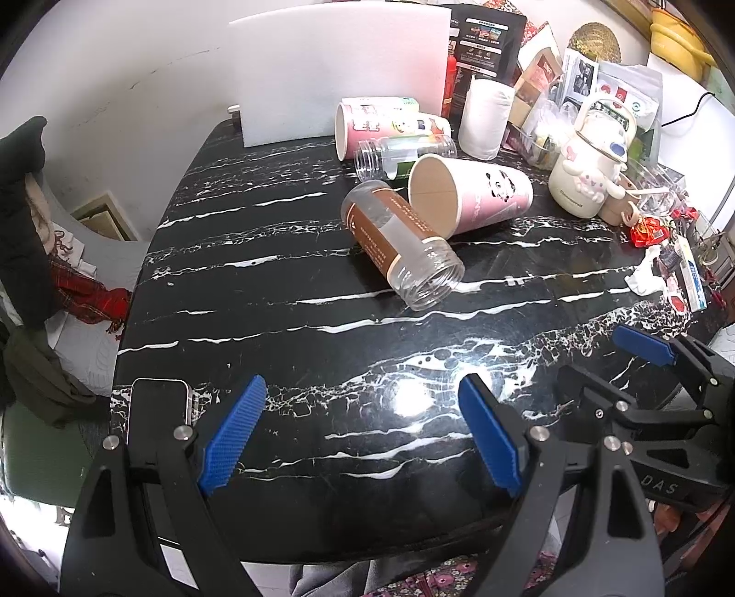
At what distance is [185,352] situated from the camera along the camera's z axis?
0.729 ft

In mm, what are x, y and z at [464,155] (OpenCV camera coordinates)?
(172, -234, 417)

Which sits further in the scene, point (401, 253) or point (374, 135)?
point (374, 135)

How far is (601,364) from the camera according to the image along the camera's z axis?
0.695ft

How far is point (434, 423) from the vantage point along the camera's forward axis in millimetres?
195

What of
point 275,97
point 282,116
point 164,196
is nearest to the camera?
point 275,97

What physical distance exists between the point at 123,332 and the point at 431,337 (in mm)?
329

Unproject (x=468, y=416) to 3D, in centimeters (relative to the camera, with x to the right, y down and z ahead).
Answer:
(4.3, 5.0, 10.1)

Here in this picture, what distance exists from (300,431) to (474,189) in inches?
10.35

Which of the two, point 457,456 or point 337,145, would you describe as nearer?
point 457,456

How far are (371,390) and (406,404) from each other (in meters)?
0.029

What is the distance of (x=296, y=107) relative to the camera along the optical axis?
394 millimetres

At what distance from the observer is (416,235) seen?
0.712 feet

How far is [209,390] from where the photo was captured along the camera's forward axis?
20.5 cm

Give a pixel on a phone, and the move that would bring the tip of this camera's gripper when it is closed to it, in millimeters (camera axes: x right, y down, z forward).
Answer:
(159,405), offset (-178, 63, 55)

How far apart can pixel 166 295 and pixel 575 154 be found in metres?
0.548

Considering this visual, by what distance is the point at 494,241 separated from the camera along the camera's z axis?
0.302 metres

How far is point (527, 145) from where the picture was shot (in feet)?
1.314
